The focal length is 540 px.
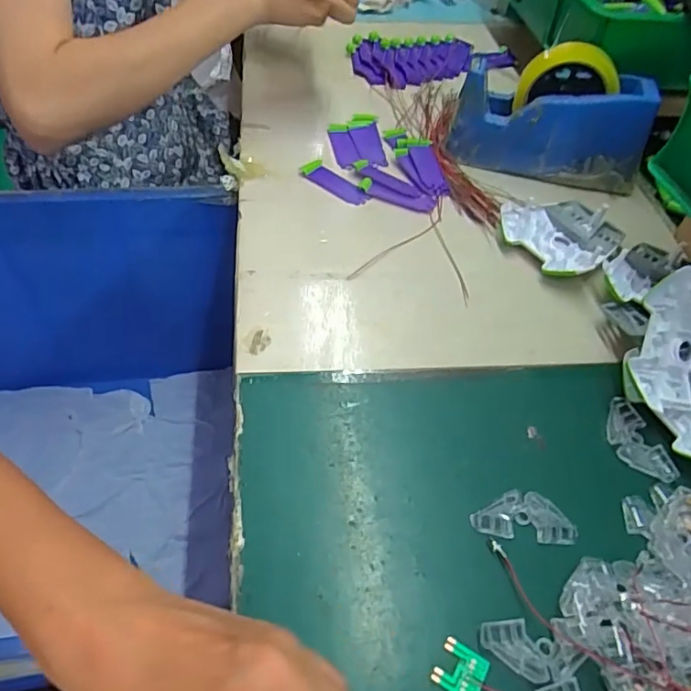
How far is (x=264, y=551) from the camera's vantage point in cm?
32.8

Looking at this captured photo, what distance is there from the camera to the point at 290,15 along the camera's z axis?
1.774 feet

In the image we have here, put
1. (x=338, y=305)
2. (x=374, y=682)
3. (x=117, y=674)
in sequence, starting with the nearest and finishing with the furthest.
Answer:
(x=117, y=674) < (x=374, y=682) < (x=338, y=305)

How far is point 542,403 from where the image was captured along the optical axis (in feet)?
1.34

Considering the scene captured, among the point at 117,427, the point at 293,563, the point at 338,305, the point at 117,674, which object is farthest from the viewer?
the point at 117,427

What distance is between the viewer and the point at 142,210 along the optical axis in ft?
2.05

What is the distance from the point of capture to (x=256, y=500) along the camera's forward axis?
34.6 centimetres

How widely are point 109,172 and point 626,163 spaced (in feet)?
1.98

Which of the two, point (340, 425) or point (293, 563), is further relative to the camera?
point (340, 425)

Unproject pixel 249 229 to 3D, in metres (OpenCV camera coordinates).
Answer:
(-0.090, -0.109, 0.513)

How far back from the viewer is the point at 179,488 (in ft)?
2.46

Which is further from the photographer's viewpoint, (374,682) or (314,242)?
(314,242)

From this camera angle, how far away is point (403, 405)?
1.319 ft

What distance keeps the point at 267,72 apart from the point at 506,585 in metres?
0.63

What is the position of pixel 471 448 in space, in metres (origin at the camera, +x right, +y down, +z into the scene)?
(0.090, 0.074, 0.387)

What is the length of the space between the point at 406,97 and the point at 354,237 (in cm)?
27.7

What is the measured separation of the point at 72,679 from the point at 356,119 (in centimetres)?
59.0

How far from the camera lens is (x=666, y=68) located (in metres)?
0.58

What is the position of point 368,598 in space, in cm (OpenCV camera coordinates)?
(1.4, 14.8, 31.5)

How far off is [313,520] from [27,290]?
1.846 feet

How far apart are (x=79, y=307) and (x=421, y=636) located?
2.064 feet

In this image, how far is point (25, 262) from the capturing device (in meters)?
0.67

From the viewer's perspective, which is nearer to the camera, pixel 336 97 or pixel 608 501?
pixel 608 501
